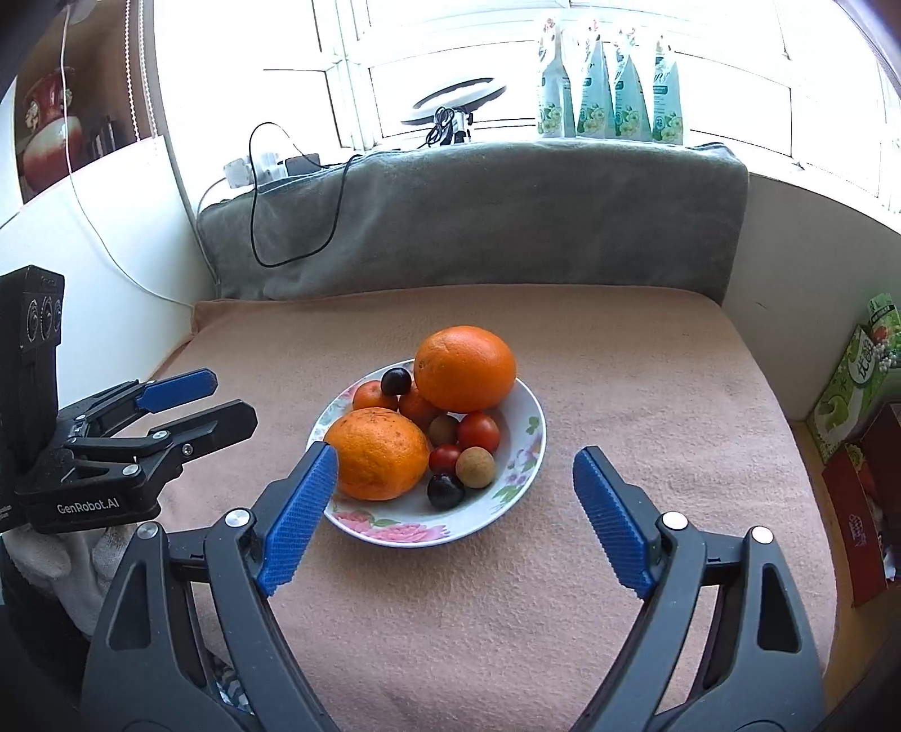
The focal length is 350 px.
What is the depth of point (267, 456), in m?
0.28
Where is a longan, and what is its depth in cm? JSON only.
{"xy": [474, 468], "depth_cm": 21.9}
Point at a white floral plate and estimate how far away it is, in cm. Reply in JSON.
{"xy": [524, 451], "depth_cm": 22.6}
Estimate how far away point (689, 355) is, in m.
0.30
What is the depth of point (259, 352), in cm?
43.2
